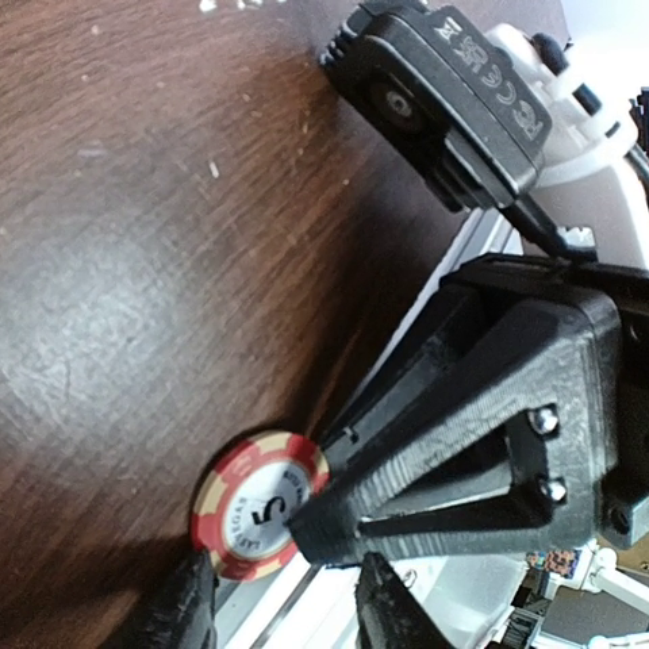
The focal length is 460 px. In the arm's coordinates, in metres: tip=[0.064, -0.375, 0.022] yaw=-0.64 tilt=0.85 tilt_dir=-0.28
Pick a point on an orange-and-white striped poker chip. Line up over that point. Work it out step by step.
Orange-and-white striped poker chip: pixel (260, 483)
Going straight down, the gripper lands at: (251, 553)
Offset right in the picture ≈ 0.003 m
Offset up in the picture ≈ 0.018 m
Picture right, in the arm's axes = (cos(yaw), sin(yaw)) = (cos(-0.64), sin(-0.64)) = (0.802, -0.597)
Picture up, in the arm's axes = (-sin(yaw), cos(yaw)) = (0.597, 0.802)
Move = offset right · picture right + offset up · picture up = 0.003 · (0.802, -0.597) + 0.018 · (0.597, 0.802) = (0.013, 0.013) m
Target = tip + move = (0.064, -0.375) + (0.013, 0.013) = (0.077, -0.362) m
Length of the move = √(0.013² + 0.013²) = 0.018 m
Already lined up (within 0.02 m)? 0.018 < 0.02, so yes
